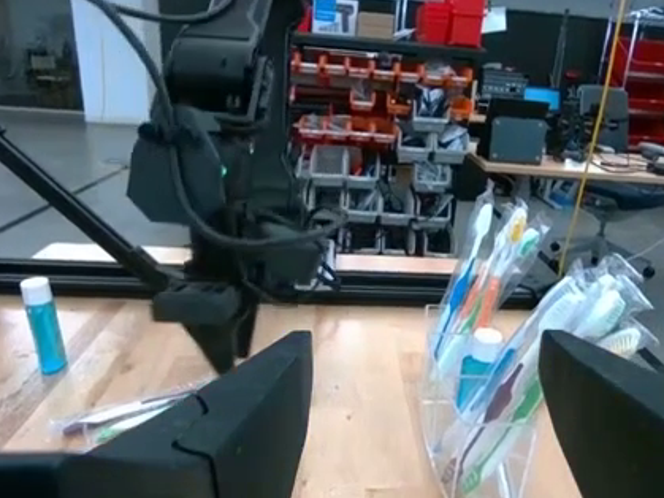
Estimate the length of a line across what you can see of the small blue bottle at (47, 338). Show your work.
Actual size ≈ 9.3 cm
Edges: (33, 278), (56, 371)
Size in pixels = √((56 − 33)² + (371 − 278)²) = 96 px
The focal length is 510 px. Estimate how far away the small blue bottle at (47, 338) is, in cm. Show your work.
Depth = focal length × actual size ÷ size in pixels = 510 × 9.3 ÷ 96 = 49.4 cm
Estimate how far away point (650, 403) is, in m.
0.071
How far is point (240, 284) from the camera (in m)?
0.408
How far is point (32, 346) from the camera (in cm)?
52.7
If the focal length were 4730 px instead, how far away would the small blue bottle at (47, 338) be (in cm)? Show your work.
Depth = focal length × actual size ÷ size in pixels = 4730 × 9.3 ÷ 96 = 458.2 cm
